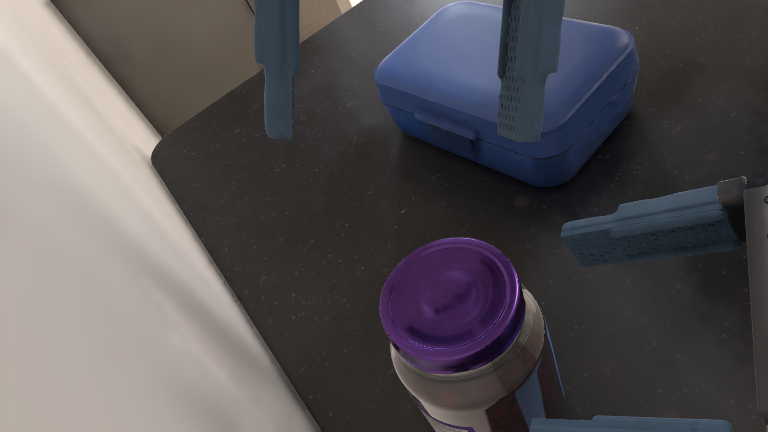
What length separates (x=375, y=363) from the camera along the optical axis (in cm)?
42.7

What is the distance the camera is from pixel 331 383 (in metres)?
0.43

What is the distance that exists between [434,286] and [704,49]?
399 mm

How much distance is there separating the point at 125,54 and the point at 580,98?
5.042 ft

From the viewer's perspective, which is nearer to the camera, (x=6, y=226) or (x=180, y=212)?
(x=6, y=226)

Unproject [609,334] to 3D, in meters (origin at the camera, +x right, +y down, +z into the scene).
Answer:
(0.149, 0.078, 0.383)

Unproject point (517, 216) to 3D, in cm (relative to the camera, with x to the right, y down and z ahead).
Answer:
(10.8, 0.0, 47.1)

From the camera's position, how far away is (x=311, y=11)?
1.46 m

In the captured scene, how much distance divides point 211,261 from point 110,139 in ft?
0.47

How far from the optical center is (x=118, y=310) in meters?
0.20

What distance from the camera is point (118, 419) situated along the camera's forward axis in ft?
0.45

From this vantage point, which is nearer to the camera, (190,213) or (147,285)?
(147,285)

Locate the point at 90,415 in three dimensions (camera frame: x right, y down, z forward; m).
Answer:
(-0.064, 0.043, 0.126)

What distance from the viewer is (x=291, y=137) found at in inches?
9.16

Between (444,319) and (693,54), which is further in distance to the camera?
(693,54)

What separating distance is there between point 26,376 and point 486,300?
0.20 m

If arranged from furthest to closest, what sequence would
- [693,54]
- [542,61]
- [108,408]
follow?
[693,54], [542,61], [108,408]

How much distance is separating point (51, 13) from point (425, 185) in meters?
0.96

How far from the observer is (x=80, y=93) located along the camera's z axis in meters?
0.57

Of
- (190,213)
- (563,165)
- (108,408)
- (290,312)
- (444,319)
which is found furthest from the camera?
(190,213)

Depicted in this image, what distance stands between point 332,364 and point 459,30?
319 millimetres

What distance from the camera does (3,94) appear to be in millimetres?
267

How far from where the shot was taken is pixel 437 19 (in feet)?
1.84
